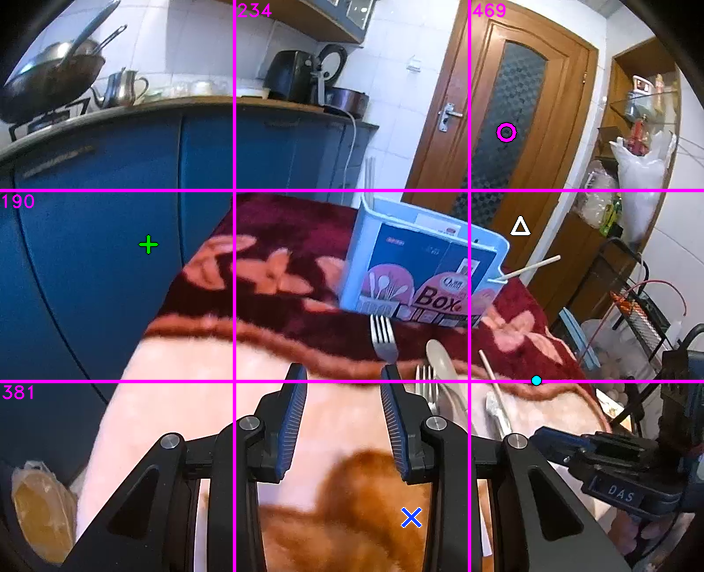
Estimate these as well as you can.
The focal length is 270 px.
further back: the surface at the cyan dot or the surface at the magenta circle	surface at the magenta circle
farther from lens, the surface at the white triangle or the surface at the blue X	surface at the white triangle
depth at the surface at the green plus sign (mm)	489
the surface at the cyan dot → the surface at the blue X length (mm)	236
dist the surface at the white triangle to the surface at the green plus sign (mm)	1690
